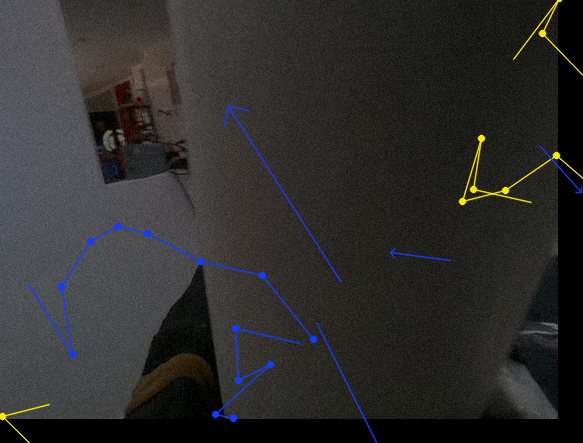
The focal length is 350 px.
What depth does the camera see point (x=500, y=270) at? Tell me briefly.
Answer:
It's about 2.0 inches away.
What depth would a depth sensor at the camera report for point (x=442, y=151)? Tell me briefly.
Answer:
The camera is 1.8 inches from point (x=442, y=151).
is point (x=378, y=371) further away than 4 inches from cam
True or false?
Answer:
False.
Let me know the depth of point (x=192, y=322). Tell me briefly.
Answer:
Around 2.5 inches.
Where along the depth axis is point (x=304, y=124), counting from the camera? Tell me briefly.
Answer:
It's 1.8 inches away.
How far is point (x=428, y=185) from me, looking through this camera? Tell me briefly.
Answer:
It's 1.8 inches away.
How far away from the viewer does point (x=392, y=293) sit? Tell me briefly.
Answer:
2.0 inches, roughly.
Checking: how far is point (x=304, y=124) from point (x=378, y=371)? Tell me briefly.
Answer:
I'd say 1.6 inches.
